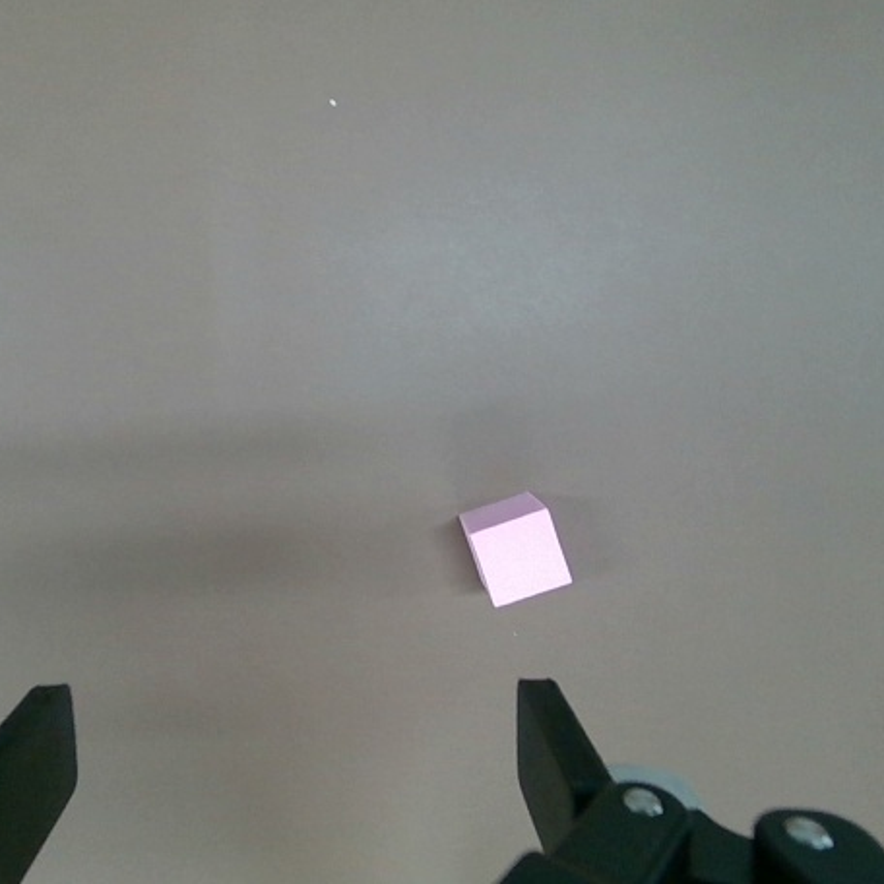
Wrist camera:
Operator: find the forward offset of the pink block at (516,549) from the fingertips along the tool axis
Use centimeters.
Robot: 38.1 cm
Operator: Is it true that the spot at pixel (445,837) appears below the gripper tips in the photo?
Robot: yes
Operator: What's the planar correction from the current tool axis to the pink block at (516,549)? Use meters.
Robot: right: 0.140 m, down: 0.079 m
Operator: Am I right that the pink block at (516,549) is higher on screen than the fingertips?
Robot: yes
